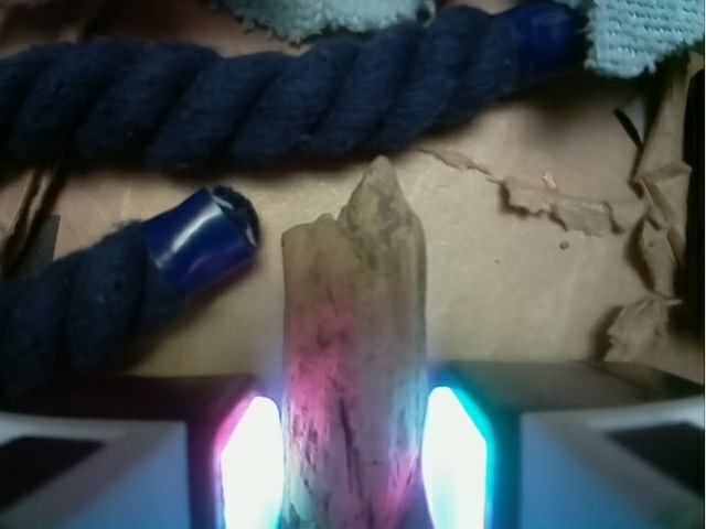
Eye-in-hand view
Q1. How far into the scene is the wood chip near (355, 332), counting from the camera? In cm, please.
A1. 5.3 centimetres

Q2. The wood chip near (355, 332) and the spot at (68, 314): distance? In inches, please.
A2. 1.7 inches

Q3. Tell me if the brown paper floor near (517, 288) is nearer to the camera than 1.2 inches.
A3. No

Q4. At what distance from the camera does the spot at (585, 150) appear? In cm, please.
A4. 6.3 centimetres

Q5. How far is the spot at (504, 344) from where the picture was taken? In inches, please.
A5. 2.4 inches

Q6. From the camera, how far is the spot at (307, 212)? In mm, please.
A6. 61 millimetres

